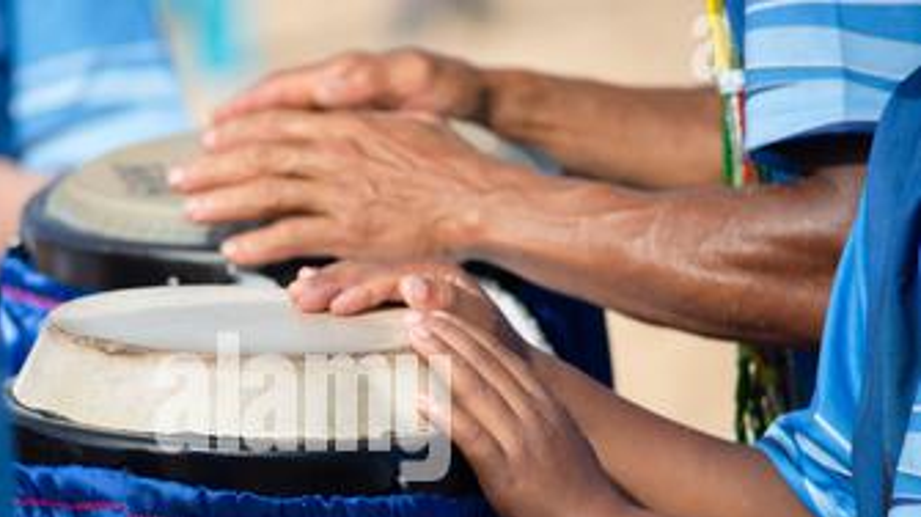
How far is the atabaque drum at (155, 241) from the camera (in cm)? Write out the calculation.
Edge pixels: (20, 248), (525, 307)
Physical span ≈ 31.4 cm
Span in pixels = √((525 - 20)² + (307 - 248)²) = 508 px
Focal length ≈ 4670 px
Distance = focal length · physical span / span in pixels = 4670 · 31.4 / 508 = 288.7 cm
